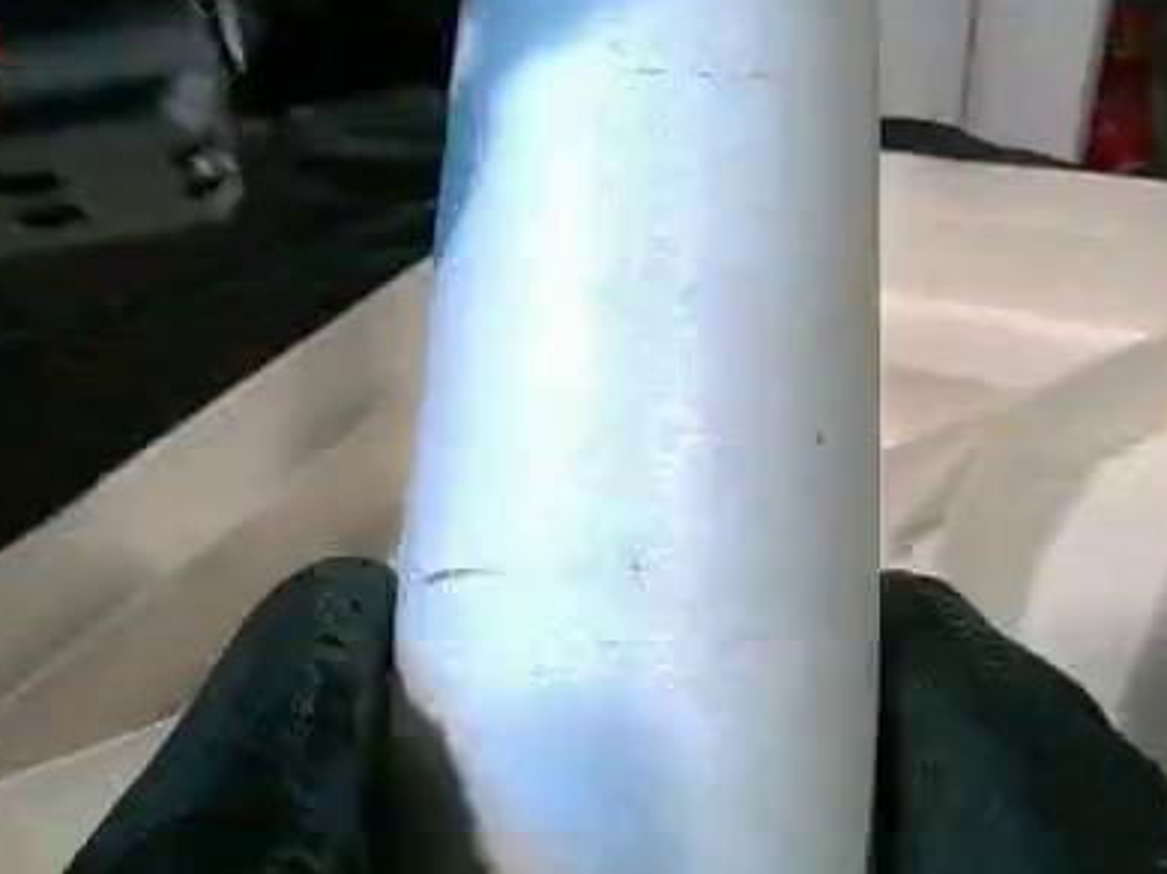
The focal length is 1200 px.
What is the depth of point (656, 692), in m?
0.083
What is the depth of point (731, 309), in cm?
9.0
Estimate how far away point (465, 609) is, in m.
0.089
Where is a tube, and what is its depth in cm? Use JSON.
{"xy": [638, 612], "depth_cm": 8.4}
